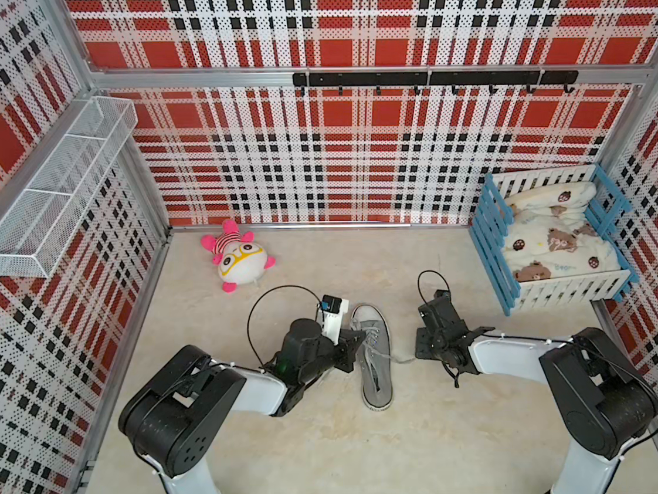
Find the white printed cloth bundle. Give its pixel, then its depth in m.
(546, 234), 1.064 m
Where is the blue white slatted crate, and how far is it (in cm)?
(545, 237), 105.8 cm
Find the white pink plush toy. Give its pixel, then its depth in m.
(240, 259), 1.065 m
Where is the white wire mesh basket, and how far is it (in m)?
(29, 243), 0.694 m
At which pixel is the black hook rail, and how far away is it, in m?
(531, 79), 0.902 m
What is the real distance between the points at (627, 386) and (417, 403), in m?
0.462
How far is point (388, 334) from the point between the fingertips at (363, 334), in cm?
9.0
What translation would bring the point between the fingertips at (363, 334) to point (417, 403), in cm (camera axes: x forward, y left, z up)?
-1.2, -11.5, -14.4
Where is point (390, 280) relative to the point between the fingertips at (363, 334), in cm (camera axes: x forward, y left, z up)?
19.2, -7.6, 11.2
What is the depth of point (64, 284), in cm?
85.3
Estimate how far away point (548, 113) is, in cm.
101.0
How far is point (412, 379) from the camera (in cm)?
94.8
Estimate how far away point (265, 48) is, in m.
0.888
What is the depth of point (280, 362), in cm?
75.2
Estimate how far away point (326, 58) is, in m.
0.905
